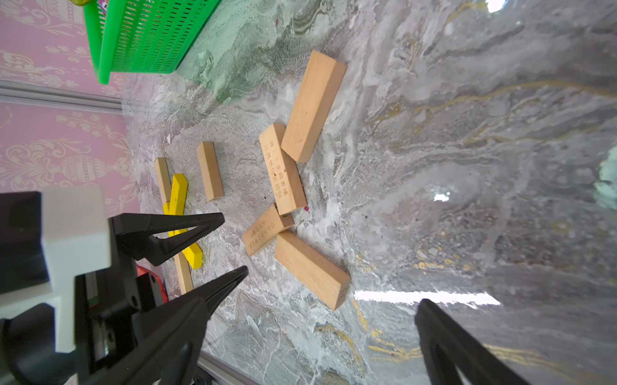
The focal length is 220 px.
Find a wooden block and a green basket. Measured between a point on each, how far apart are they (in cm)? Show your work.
Wooden block: at (318, 273), depth ≈ 17.4 cm
Green basket: at (142, 39), depth ≈ 26.2 cm
Difference in the image plane ≈ 31.4 cm
Depth difference = 26.2 − 17.4 = 8.8 cm
Total distance = √(difference in the image plane² + depth difference²) = √(31.4² + 8.8²) = 32.6 cm
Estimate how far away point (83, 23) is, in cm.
51.1
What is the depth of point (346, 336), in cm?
17.9
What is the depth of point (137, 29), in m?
0.244
